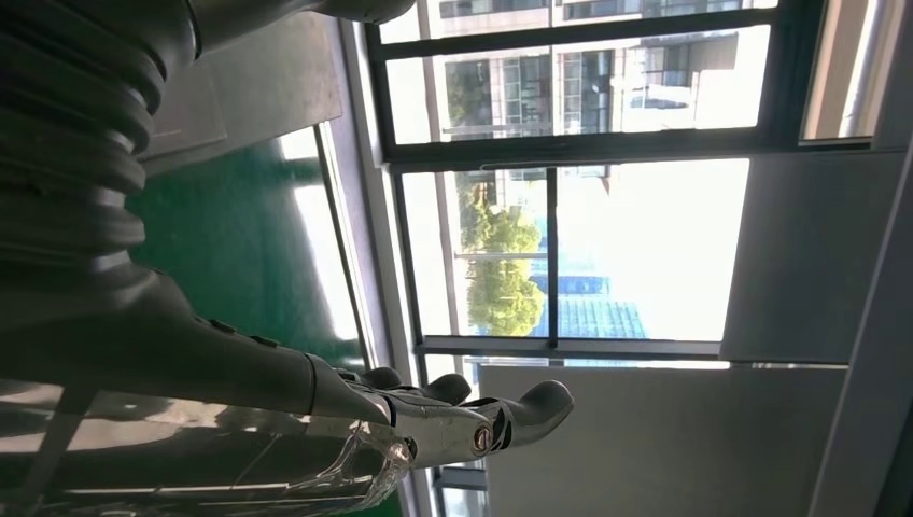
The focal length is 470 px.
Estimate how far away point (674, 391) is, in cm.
169.3
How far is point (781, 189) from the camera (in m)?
1.482
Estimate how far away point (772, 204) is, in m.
1.499
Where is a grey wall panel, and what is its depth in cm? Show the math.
Position in the image: (797, 247)
Edge pixels: (794, 361), (827, 153)
Apparent size = sqrt((827 - 794)^2 + (361 - 153)^2) = 211 px
Real size ≈ 70.0 cm
Distance from the camera = focal length * real size / apparent size = 470 * 70.0 / 211 = 155.9 cm
